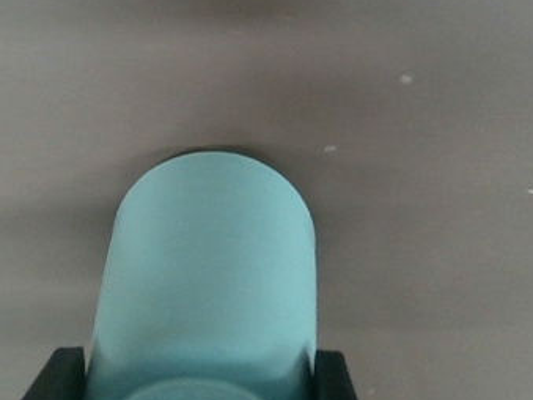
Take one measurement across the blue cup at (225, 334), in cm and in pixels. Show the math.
Actual span ≈ 5.6 cm
Opposite edges: (94, 330), (314, 337)
Span in the image = sqrt((314 - 94)^2 + (337 - 330)^2) = 220 px
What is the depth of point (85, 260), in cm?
22.8
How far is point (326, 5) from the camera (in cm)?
18.8
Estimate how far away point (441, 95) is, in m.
0.200
